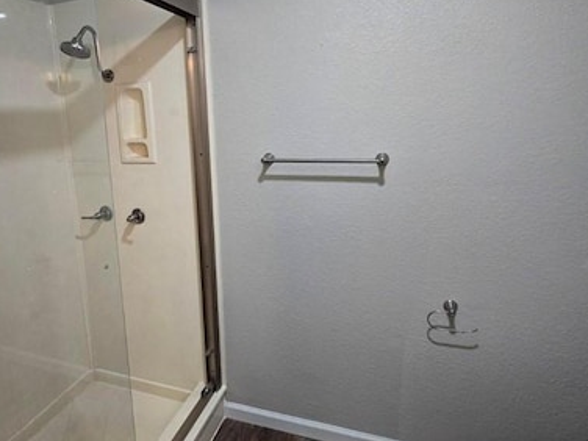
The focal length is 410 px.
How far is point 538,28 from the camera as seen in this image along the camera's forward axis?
4.43 ft

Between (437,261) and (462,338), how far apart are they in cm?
30

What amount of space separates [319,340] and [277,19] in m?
1.30

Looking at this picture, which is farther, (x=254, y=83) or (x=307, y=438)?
(x=307, y=438)

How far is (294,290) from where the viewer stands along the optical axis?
1.76 m

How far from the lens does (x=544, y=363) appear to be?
5.33ft

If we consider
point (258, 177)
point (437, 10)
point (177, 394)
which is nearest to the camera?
point (437, 10)

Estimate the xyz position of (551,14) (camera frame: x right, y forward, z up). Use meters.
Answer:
(0.76, 1.34, 0.63)

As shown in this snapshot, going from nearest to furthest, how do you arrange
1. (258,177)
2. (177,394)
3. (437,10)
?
(437,10), (258,177), (177,394)

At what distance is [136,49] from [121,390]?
1.55m

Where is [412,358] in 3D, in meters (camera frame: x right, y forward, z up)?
(0.43, 1.73, -0.53)

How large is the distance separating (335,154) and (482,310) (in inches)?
30.1

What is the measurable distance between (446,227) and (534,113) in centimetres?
45

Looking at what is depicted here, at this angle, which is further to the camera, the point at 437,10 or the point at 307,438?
the point at 307,438

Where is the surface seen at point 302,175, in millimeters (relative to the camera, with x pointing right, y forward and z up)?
(18, 1619, 183)

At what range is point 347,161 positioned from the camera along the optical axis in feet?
5.11

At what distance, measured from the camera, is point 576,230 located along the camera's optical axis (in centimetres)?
149

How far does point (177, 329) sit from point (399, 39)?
5.17 feet

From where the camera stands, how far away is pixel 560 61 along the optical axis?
1.37 m

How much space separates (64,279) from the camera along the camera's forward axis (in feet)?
5.71

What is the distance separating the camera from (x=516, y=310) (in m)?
1.59

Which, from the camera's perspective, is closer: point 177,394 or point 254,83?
point 254,83

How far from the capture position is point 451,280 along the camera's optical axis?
1.62 meters
